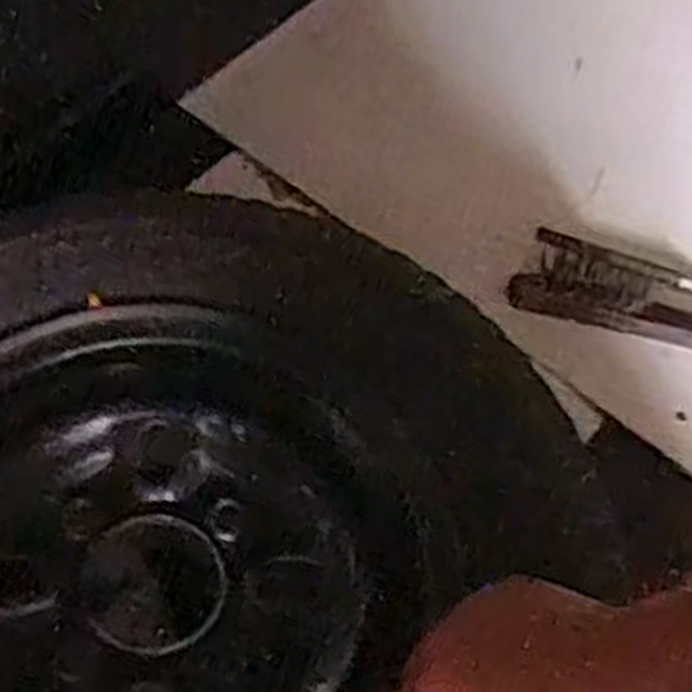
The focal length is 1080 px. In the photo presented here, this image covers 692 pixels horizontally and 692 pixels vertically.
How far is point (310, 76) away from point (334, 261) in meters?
0.244

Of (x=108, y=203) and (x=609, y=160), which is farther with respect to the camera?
(x=609, y=160)

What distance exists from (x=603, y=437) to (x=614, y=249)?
16.4 cm

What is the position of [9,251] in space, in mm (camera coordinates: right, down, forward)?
(-196, -55, 631)

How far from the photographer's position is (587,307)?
81.0 centimetres

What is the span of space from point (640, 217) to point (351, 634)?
0.462m

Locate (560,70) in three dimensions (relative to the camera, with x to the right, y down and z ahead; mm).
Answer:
(179, -230, 943)

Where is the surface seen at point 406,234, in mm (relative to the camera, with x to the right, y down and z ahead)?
(45, -83, 831)

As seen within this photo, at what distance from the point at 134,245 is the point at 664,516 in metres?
0.397

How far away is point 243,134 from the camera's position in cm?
86.6

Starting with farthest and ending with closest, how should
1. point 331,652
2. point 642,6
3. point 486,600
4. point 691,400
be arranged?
1. point 642,6
2. point 691,400
3. point 331,652
4. point 486,600

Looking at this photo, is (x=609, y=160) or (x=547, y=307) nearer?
(x=547, y=307)

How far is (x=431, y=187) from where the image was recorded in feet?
2.795

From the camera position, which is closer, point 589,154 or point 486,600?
point 486,600

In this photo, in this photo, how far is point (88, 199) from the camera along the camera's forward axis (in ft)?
2.147

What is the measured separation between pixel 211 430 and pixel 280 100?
0.350 m

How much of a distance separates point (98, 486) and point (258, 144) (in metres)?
0.364

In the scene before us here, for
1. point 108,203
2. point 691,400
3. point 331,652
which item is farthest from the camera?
point 691,400

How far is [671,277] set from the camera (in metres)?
0.831

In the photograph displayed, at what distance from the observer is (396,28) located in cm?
90.7

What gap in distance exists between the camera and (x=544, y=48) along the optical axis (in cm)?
94.6

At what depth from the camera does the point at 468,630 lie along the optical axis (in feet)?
1.487

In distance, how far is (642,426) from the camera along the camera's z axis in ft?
2.558
